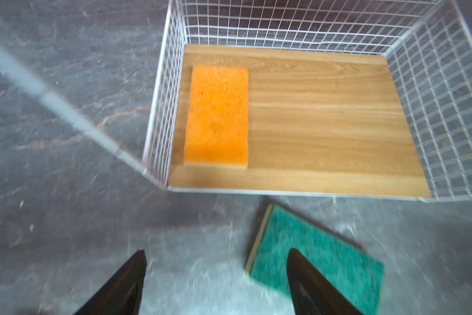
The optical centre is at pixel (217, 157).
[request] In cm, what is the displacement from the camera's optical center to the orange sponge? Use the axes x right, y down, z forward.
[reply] (0.1, -4.3, 19.7)
